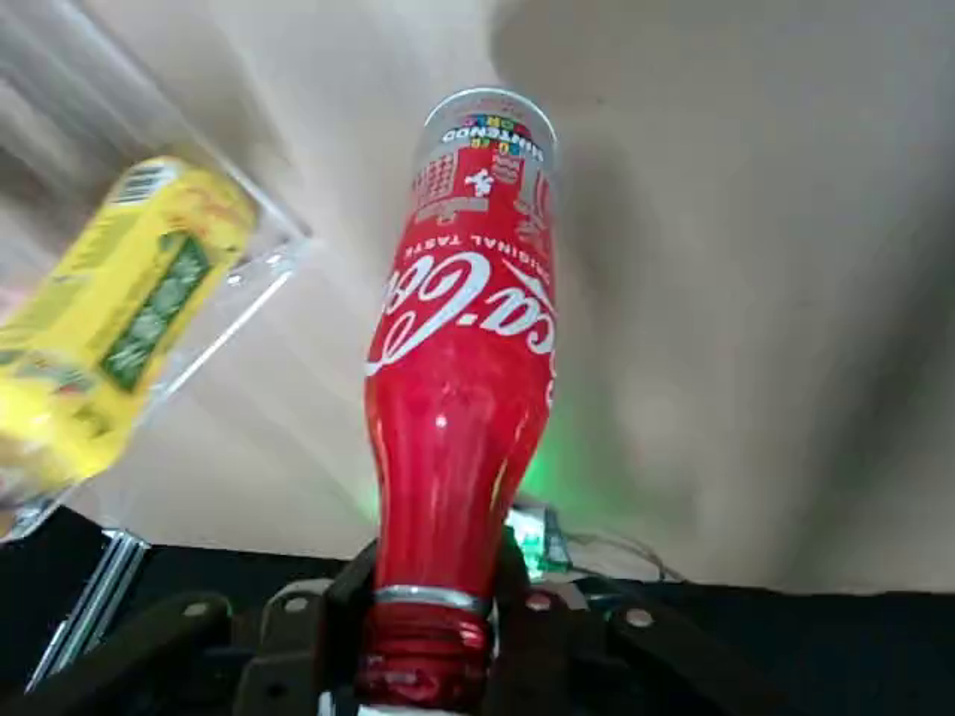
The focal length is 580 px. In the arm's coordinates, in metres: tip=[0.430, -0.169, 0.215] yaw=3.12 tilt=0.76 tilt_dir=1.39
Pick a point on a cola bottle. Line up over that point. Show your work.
Cola bottle: pixel (461, 375)
Where the gripper would land: (530, 137)
Offset right in the picture ≈ 0.001 m
Offset up in the picture ≈ 0.046 m, after correcting for the viewing angle (in raw pixels, the point is below the landing spot)
Picture right, in the arm's axes = (cos(yaw), sin(yaw)) = (cos(3.12), sin(3.12)) = (-1.000, 0.022)
Picture up, in the arm's axes = (-sin(yaw), cos(yaw)) = (-0.022, -1.000)
Move = offset right × picture right + offset up × picture up = 0.001 × (-1.000, 0.022) + 0.046 × (-0.022, -1.000) = (-0.002, -0.046) m
New position = tip + move = (0.430, -0.169) + (-0.002, -0.046) = (0.428, -0.215) m
Length of the move = √((-0.002)² + (-0.046)²) = 0.046 m
Already lined up (within 0.02 m)? 0.046 ≥ 0.02, so no
